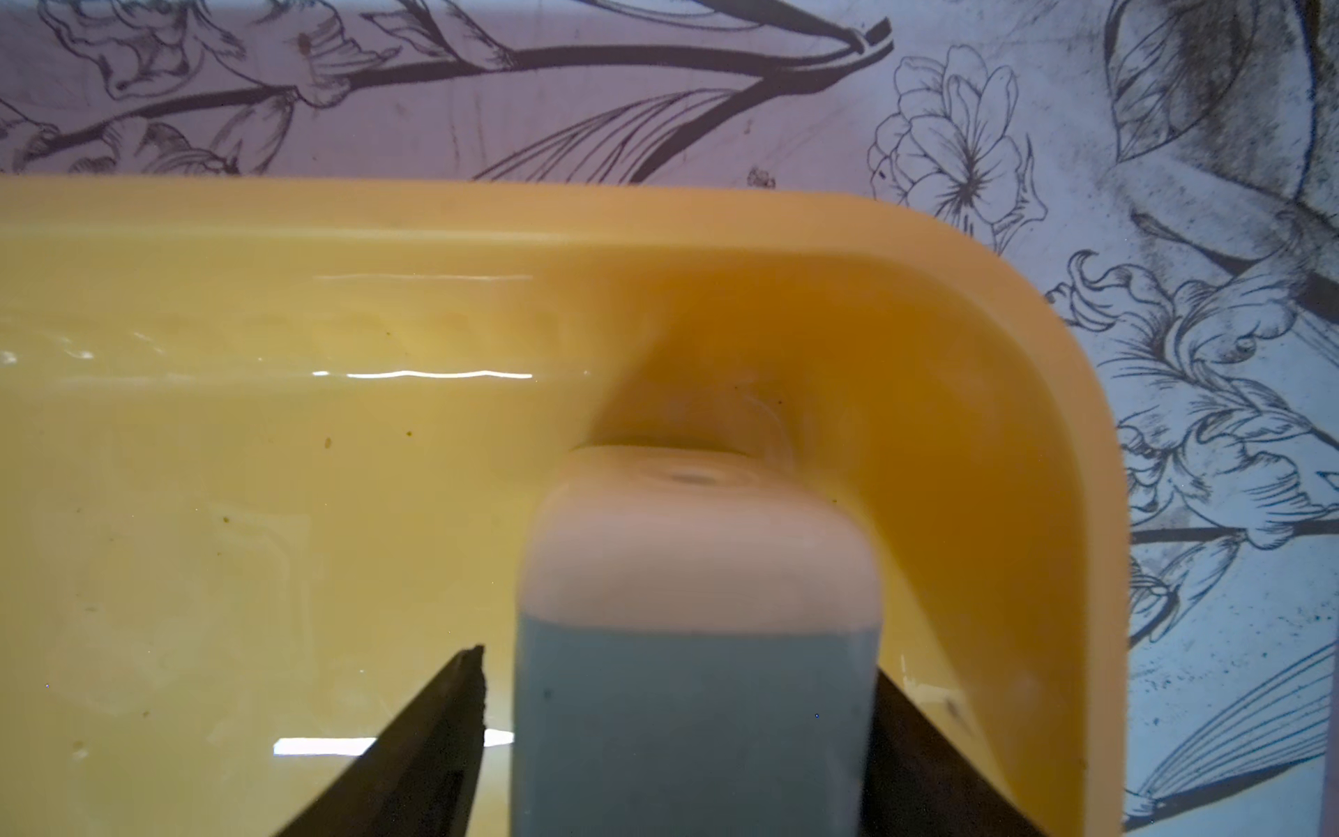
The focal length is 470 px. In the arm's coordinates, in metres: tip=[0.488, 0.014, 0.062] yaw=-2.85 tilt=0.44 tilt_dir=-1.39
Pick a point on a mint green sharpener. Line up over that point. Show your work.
Mint green sharpener: pixel (696, 579)
Spot straight below the gripper: (661, 679)
Offset right in the picture: about 0.002 m
Offset up in the picture: about 0.031 m
Picture right, in the arm's axes = (cos(yaw), sin(yaw)) = (cos(-2.85), sin(-2.85)) = (-0.958, -0.287)
Picture up, in the arm's axes = (-sin(yaw), cos(yaw)) = (0.287, -0.958)
Move = offset right * picture right + offset up * picture up = 0.002 * (-0.958, -0.287) + 0.031 * (0.287, -0.958) = (0.007, -0.030) m
Target = tip + move = (0.488, 0.014) + (0.007, -0.030) = (0.495, -0.016) m
Length of the move = sqrt(0.007^2 + (-0.030)^2) = 0.031 m
Lined up to begin with (within 0.02 m)? 0.031 >= 0.02, so no
